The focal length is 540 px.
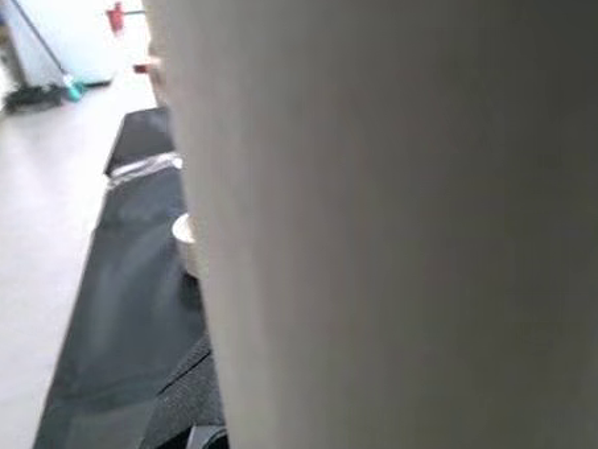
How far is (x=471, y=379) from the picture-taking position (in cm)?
5.1

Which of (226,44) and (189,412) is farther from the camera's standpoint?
(189,412)

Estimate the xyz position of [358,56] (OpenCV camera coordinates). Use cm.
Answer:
(0.5, -1.3, 4.2)

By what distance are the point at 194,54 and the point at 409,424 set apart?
41mm

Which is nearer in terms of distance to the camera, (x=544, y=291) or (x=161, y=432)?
(x=544, y=291)

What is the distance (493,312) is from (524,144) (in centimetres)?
1.5

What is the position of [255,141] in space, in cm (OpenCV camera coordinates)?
(-0.4, -0.7, 4.9)

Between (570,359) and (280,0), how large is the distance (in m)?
0.04

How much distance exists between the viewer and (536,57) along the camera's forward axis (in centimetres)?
4.0

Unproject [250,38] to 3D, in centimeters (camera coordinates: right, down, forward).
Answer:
(-0.4, -1.5, 4.5)

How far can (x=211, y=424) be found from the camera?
0.216 ft

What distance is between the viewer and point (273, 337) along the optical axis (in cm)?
5.6

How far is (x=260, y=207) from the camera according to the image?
0.05 meters

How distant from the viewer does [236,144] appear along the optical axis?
0.164ft

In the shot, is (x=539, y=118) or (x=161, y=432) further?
(x=161, y=432)

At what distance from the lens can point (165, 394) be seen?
76 millimetres

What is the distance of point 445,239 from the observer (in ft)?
0.15

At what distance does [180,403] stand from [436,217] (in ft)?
0.14

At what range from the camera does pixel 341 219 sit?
47 mm

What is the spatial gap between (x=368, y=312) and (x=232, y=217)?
1.6 cm
